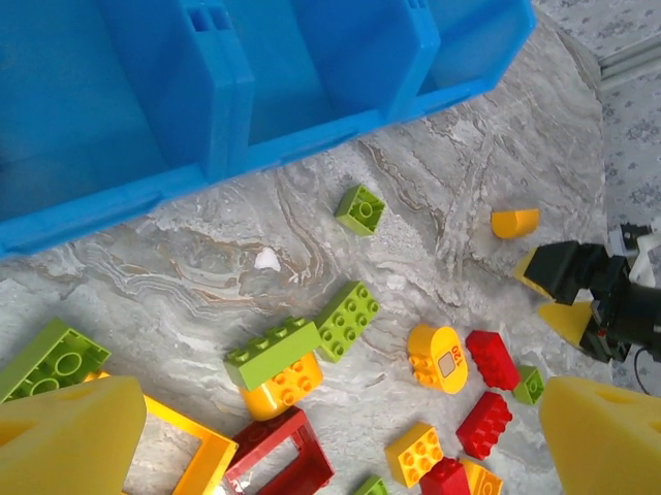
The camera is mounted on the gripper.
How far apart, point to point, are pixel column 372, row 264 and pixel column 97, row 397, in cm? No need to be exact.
30
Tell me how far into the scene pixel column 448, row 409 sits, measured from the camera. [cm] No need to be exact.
41
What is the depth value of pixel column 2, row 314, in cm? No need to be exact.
22
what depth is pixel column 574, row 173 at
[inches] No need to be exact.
24
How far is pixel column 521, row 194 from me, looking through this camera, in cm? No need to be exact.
52
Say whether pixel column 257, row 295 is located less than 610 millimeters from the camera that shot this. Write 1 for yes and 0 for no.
1
